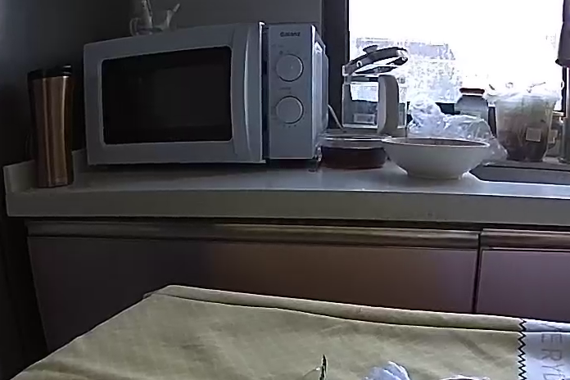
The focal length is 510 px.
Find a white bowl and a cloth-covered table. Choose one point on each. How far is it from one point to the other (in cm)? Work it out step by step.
White bowl: pixel (435, 156), depth ≈ 77.7 cm
Cloth-covered table: pixel (200, 338), depth ≈ 42.2 cm
Gap in the image plane ≈ 35.6 cm
Depth gap = 77.7 - 42.2 = 35.5 cm
Straight-line distance = √(gap in the image plane² + depth gap²) = √(35.6² + 35.5²) = 50.3 cm
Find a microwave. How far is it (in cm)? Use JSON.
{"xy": [200, 94], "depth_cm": 82.4}
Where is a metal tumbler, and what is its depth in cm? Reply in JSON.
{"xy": [52, 126], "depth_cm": 71.8}
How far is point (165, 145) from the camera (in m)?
0.857
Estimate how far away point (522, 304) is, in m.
0.696
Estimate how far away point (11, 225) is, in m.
0.728
